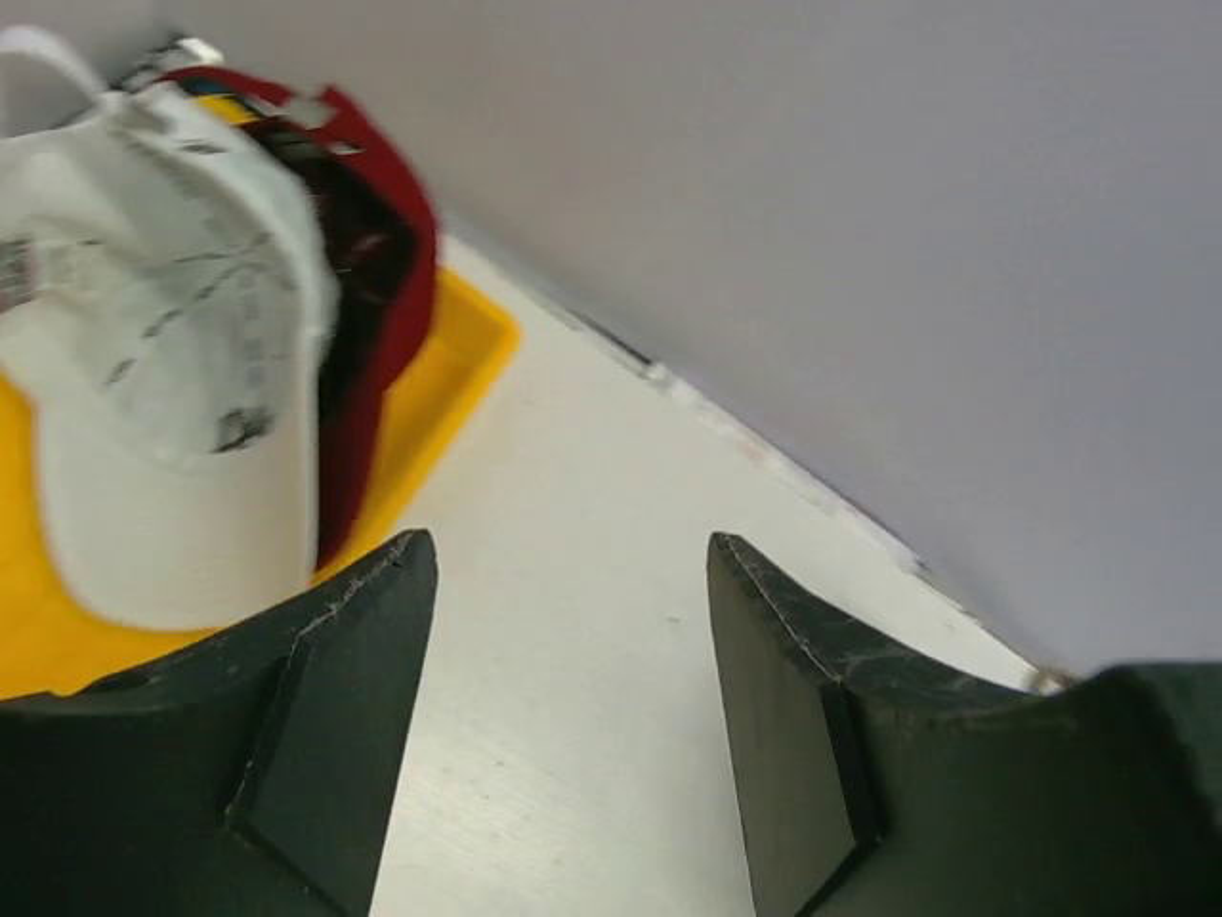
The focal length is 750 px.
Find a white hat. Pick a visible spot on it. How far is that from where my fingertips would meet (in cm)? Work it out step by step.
Where the fingertips would meet: at (569, 550), depth ≈ 14.9 cm
White hat: at (167, 287), depth ≈ 45.1 cm
Forward = object depth - fingertip depth = 45.1 - 14.9 = 30.2 cm
Right of the fingertips ≈ -25.5 cm
Down from the fingertips ≈ -12.5 cm
Straight-line distance = sqrt(forward^2 + right^2 + down^2) = sqrt(30.2^2 + (-25.5)^2 + (-12.5)^2) = 41.5 cm
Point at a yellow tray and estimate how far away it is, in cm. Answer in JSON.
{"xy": [58, 648], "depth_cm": 38.3}
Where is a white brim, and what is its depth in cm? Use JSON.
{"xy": [159, 549], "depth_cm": 40.7}
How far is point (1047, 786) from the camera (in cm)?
4.1
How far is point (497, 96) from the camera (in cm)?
48.8
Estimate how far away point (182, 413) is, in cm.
43.5
